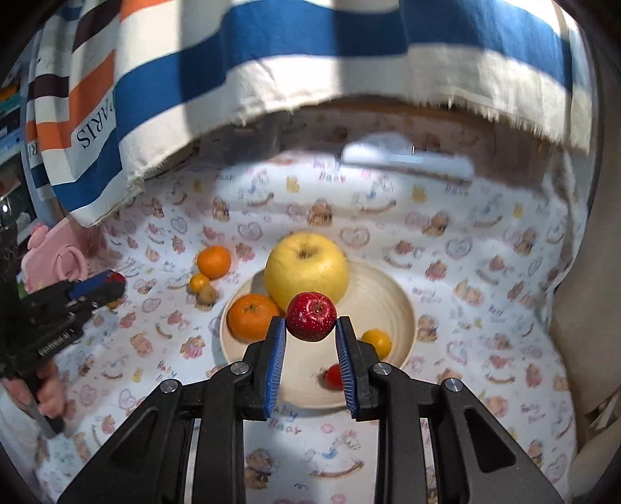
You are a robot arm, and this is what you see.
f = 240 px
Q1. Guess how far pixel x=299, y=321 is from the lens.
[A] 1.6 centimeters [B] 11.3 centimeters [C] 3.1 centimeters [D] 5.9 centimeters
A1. B

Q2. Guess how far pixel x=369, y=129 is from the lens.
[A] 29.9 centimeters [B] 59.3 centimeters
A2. A

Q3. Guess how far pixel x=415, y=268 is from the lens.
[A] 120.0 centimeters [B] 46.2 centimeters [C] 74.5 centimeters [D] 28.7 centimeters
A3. D

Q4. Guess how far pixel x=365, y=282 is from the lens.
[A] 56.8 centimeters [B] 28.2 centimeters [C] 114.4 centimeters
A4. B

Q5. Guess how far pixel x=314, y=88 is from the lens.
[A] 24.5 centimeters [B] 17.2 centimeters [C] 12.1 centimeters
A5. B

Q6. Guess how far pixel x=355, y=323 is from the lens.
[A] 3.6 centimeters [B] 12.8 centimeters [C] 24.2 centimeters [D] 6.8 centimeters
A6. C

